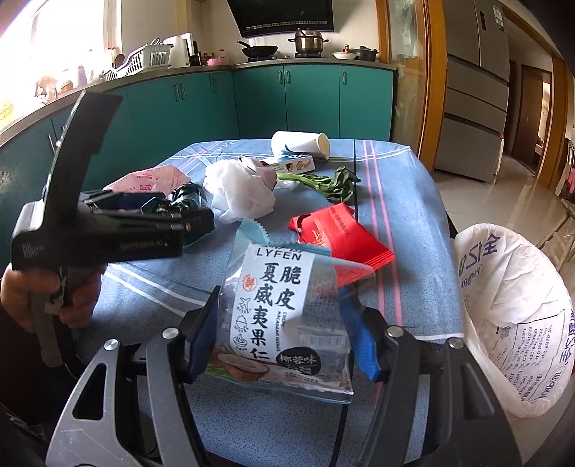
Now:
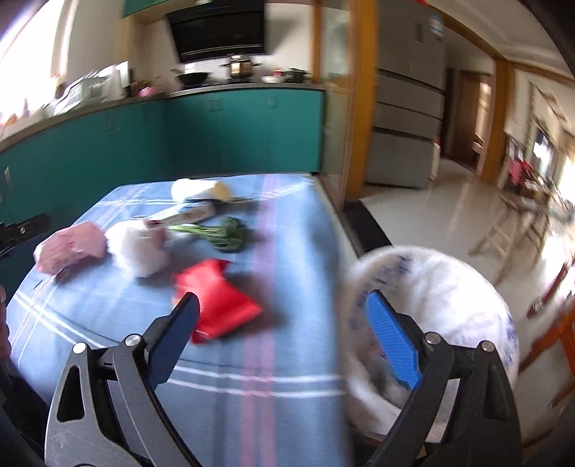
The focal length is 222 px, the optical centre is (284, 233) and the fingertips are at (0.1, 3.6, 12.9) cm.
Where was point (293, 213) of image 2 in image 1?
[398, 175]
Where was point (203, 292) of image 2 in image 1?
[335, 235]
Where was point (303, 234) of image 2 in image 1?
[415, 195]
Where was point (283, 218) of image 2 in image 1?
[389, 179]
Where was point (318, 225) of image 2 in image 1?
[426, 189]
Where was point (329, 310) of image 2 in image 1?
[453, 271]
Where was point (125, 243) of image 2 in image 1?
[230, 180]
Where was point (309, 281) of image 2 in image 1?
[430, 240]
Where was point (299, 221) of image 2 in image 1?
[407, 183]
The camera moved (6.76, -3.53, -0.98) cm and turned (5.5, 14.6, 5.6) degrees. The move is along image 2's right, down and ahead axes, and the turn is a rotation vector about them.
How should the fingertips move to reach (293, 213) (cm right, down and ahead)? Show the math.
In image 1: (398, 175)
Lens distortion: too large to triangulate
Depth by eye ≈ 32.4 cm
Right of the camera = (x − centre x) × depth ÷ focal length = (293 − 284) × 32.4 ÷ 222 = 1.3 cm
Down from the camera = (y − centre y) × depth ÷ focal length = (213 − 233) × 32.4 ÷ 222 = -2.9 cm
Offset = (right, down, depth) − fingertips = (1.3, -2.9, 32.4) − (0.1, 3.6, 12.9) = (1.2, -6.5, 19.5) cm
Is that point where the fingertips would close? no
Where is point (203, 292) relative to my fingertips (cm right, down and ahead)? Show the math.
In image 1: (335, 235)
Lens distortion: too large to triangulate
Depth by eye ≈ 18.1 cm
Right of the camera ≈ -7.2 cm
Down from the camera ≈ 5.2 cm
Offset = (right, down, depth) − fingertips = (-7.2, 5.2, 18.1) − (0.1, 3.6, 12.9) = (-7.3, 1.6, 5.2) cm
Is that point where the fingertips would close? no
